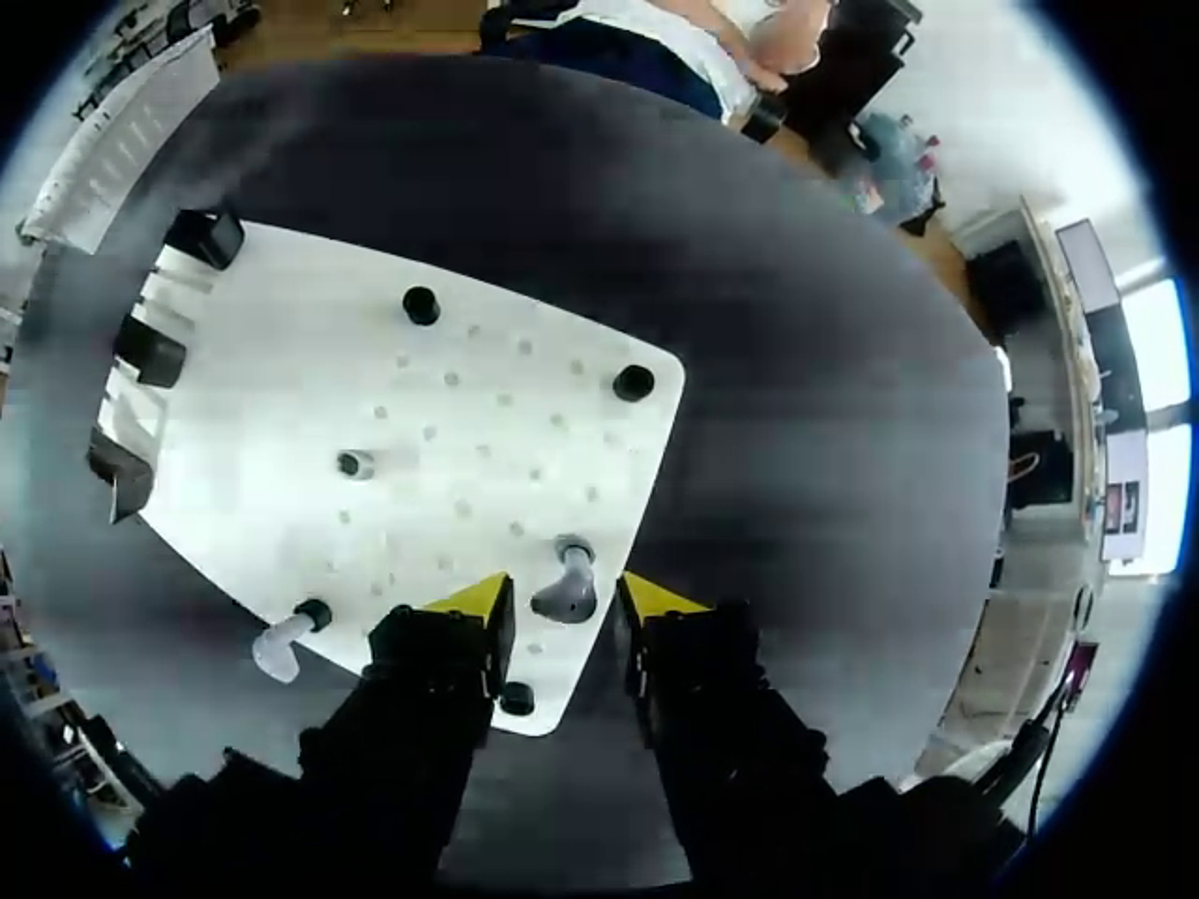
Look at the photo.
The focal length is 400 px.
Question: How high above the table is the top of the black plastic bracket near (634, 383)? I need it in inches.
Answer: 0.7

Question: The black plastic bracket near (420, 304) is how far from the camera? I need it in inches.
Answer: 4.8

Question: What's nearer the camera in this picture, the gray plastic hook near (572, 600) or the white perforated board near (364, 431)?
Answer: gray plastic hook

